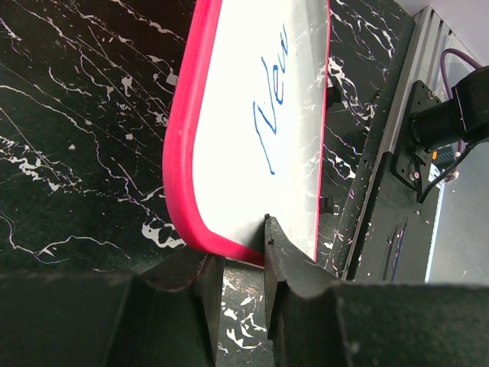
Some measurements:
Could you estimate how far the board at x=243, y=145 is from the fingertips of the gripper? About 0.050 meters from the board at x=243, y=145.
